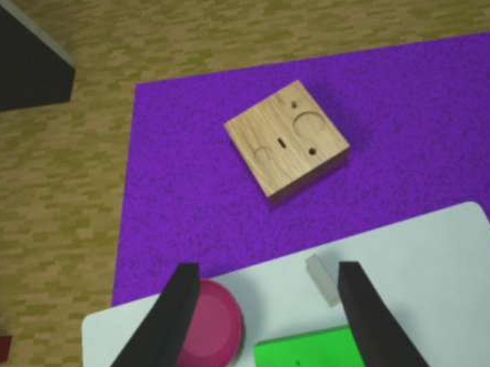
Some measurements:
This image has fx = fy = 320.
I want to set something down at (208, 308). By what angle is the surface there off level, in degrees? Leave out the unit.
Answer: 0
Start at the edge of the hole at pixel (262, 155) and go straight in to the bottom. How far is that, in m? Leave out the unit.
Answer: 0.003
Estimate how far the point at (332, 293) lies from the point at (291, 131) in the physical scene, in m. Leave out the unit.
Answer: 0.218
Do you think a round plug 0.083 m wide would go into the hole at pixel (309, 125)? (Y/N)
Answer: N
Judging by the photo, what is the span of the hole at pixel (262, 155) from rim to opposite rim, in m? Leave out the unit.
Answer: 0.026
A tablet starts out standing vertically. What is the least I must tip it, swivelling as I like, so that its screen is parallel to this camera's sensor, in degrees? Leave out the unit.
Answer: 68
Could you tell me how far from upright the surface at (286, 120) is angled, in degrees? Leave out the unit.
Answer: 90
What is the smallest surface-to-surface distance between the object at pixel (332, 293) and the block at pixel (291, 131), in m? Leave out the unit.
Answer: 0.092
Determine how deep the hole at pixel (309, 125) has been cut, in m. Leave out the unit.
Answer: 0.007
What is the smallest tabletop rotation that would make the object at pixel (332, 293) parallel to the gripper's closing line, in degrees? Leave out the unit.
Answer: 58
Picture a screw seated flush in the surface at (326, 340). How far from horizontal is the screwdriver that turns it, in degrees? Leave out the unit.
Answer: 90
